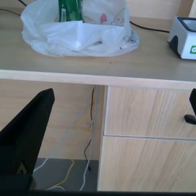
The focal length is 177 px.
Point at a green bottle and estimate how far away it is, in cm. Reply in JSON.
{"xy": [70, 9], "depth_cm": 42.2}
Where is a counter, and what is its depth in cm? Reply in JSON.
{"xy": [45, 62], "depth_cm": 32.3}
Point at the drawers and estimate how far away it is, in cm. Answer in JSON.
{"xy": [155, 117], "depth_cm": 35.8}
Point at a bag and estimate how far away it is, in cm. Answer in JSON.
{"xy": [77, 35], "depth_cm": 26.5}
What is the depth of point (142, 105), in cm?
33.8
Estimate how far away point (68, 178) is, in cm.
108.6
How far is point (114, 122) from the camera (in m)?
0.367
